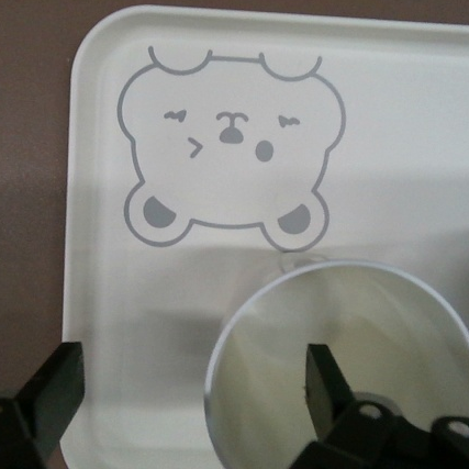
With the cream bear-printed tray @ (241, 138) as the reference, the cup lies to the right in the picture.
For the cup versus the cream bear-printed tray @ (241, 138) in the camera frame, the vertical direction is down.
